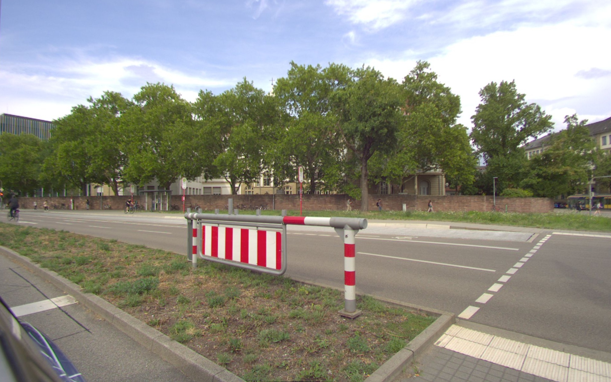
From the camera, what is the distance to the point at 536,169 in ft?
161

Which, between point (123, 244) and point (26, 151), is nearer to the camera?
point (123, 244)

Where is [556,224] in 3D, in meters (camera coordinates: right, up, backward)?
(12.12, -1.61, -15.06)

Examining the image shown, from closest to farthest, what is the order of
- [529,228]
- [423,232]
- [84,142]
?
1. [423,232]
2. [529,228]
3. [84,142]

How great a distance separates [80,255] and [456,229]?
43.0ft

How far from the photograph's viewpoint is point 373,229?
14498 millimetres

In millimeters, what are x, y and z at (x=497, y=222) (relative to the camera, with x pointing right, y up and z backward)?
(9515, -1527, -15355)

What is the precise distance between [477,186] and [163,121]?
6685 centimetres

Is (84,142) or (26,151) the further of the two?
(26,151)

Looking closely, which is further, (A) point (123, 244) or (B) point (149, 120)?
(B) point (149, 120)

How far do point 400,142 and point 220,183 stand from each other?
59858mm

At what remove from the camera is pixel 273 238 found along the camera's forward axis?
10.4 meters

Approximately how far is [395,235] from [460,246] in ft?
11.3

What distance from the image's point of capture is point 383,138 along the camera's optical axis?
2261 centimetres

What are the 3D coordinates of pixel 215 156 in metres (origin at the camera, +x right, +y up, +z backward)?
(-12.03, 4.51, -44.62)

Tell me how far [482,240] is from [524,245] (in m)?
1.25

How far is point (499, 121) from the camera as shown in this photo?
53.5 m

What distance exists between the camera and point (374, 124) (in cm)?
2115

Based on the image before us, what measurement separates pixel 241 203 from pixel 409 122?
24104 millimetres

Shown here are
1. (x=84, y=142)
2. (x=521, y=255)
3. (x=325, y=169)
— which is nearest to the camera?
(x=521, y=255)

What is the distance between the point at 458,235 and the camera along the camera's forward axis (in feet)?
36.8

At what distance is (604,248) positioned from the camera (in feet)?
26.3

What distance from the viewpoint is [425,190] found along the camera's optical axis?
54.8m
